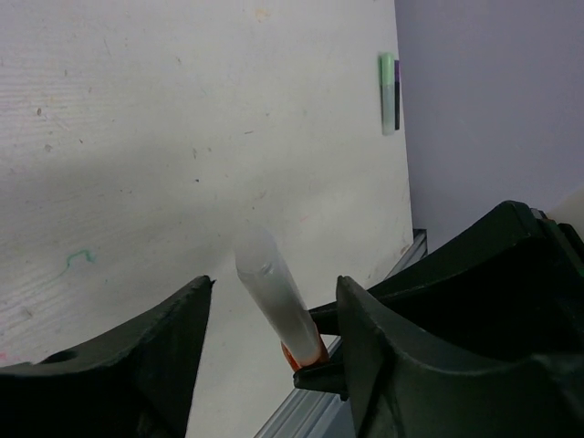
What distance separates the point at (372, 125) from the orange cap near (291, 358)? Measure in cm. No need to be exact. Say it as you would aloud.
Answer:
Forty-two centimetres.
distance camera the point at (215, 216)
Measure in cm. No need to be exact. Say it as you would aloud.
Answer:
Twenty-nine centimetres.
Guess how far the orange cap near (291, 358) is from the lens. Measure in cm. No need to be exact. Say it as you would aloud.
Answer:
Eighteen centimetres.
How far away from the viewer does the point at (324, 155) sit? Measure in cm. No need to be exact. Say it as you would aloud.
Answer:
Forty-two centimetres.
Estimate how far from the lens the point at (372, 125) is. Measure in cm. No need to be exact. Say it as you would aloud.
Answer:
Fifty-two centimetres.
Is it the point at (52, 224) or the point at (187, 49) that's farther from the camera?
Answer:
The point at (187, 49).
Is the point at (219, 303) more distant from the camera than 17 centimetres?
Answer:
Yes.
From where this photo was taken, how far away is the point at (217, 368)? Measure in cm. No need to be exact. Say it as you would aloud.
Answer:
Thirty centimetres.
